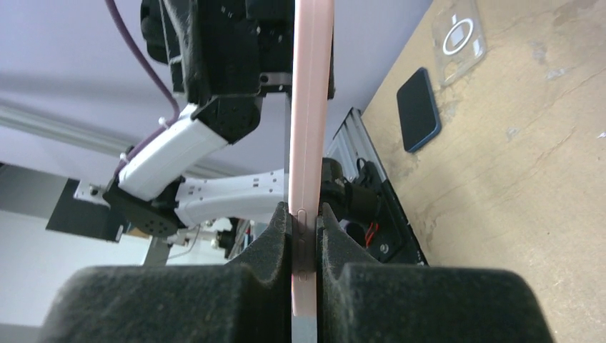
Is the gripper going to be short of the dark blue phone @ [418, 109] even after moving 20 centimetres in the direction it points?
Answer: yes
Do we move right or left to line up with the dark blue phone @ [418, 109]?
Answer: The answer is right.
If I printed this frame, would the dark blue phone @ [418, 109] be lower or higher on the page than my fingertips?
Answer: In the frame, the dark blue phone @ [418, 109] appears higher than the fingertips.
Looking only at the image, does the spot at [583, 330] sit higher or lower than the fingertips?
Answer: In the image, the spot at [583, 330] appears lower than the fingertips.
